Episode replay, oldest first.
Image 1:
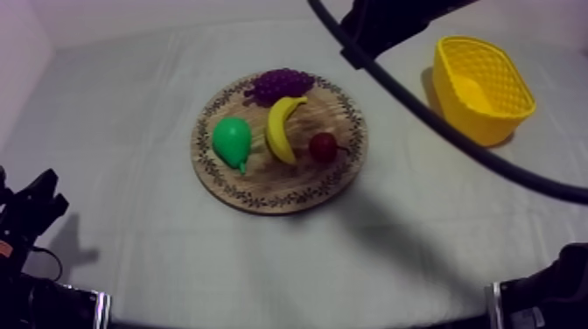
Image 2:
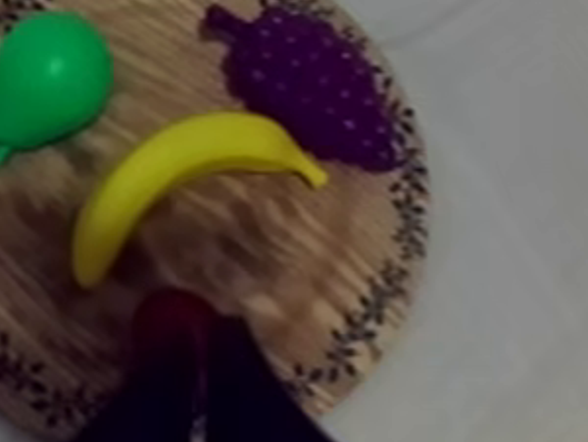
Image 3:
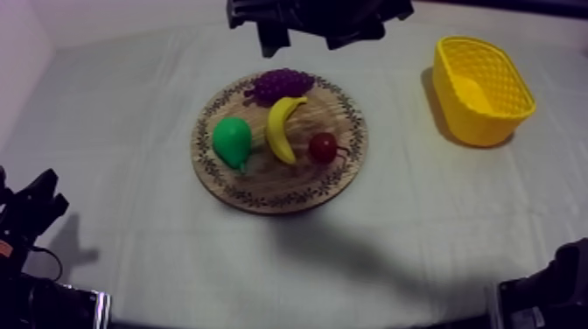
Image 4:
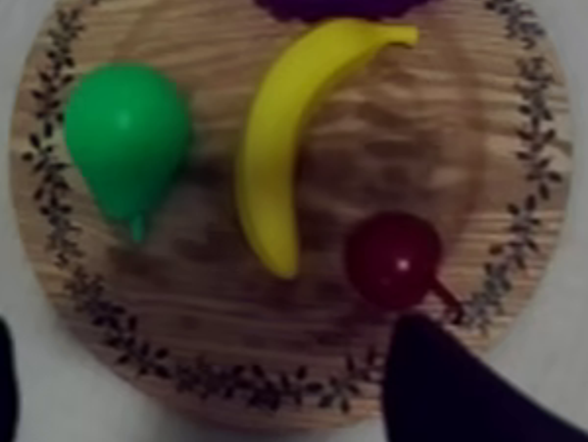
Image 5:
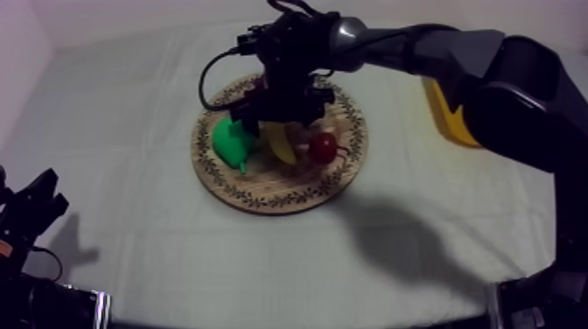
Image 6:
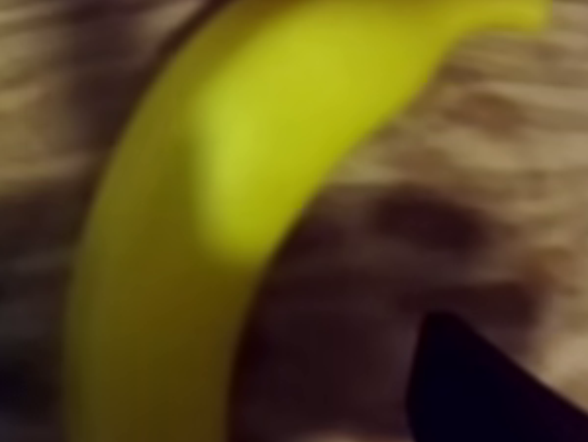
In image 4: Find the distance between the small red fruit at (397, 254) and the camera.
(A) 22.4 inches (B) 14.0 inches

B

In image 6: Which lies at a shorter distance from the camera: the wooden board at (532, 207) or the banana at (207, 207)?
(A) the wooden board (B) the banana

B

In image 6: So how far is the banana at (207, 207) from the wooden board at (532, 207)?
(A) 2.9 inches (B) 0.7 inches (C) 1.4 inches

A

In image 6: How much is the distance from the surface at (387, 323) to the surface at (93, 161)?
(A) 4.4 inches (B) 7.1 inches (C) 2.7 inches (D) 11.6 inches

C

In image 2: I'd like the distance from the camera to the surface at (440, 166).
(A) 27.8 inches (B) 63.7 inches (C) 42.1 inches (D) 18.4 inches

D

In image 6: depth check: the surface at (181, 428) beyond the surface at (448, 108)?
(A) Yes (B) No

B

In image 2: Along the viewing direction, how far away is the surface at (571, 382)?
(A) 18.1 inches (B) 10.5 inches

A

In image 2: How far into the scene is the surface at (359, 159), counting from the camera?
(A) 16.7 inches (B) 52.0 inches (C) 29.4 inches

A

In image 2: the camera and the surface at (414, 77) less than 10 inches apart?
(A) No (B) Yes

A

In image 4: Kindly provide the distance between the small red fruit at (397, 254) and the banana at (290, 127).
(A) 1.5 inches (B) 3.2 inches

B

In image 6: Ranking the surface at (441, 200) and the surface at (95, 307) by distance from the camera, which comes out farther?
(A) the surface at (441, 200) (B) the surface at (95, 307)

A

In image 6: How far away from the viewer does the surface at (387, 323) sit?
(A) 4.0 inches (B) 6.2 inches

B

